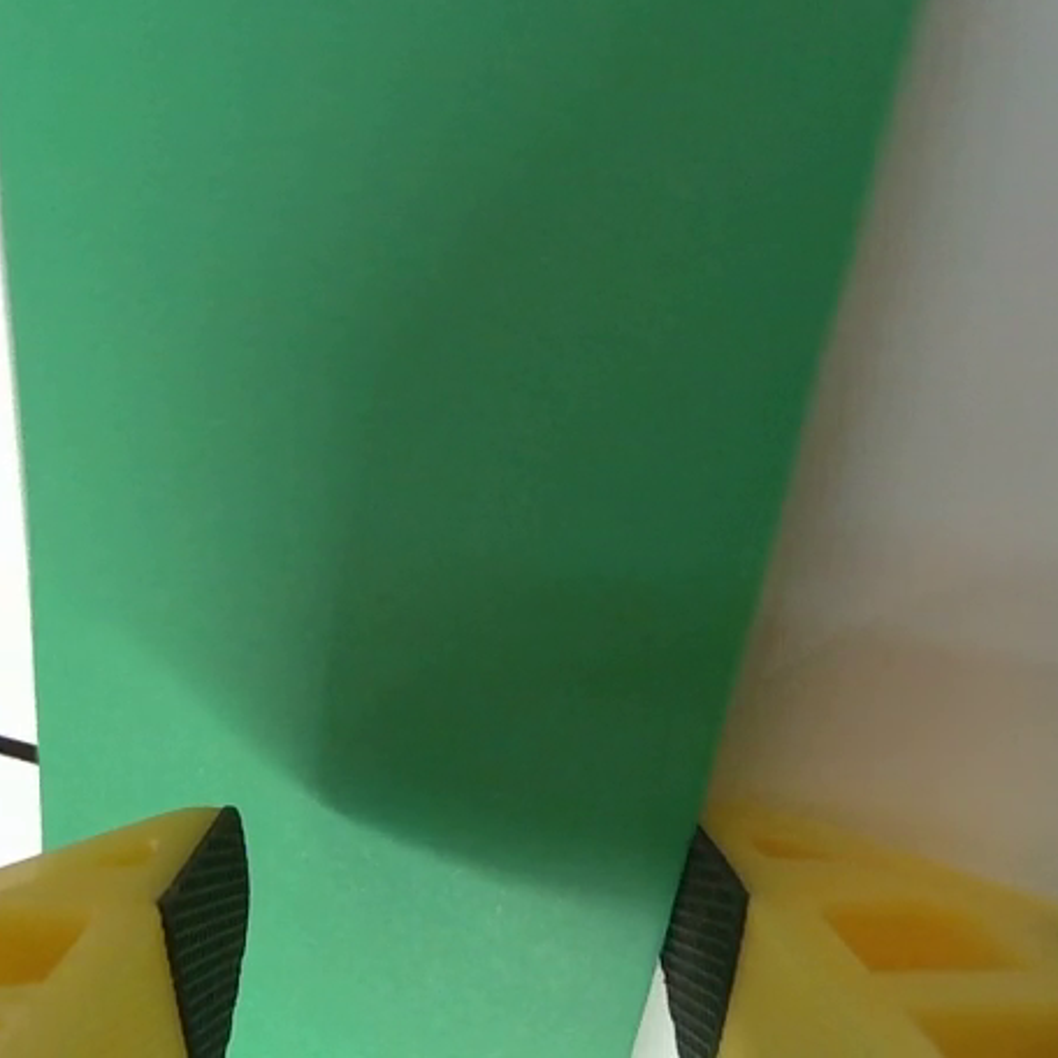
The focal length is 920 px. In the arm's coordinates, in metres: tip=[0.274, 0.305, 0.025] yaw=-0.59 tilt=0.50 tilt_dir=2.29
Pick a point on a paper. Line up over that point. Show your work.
Paper: at (430, 409)
Spot straight below the gripper: (486, 798)
Offset right in the picture ≈ -0.006 m
Offset up in the picture ≈ 0.043 m
Picture right, in the arm's axes = (cos(yaw), sin(yaw)) = (cos(-0.59), sin(-0.59)) = (0.831, -0.556)
Picture up, in the arm's axes = (-sin(yaw), cos(yaw)) = (0.556, 0.831)
Move = offset right × picture right + offset up × picture up = -0.006 × (0.831, -0.556) + 0.043 × (0.556, 0.831) = (0.019, 0.039) m
Target = tip + move = (0.274, 0.305) + (0.019, 0.039) = (0.293, 0.344) m
Distance to move = √(0.019² + 0.039²) = 0.043 m
Lined up before the move (within 0.02 m)? 0.043 ≥ 0.02, so no
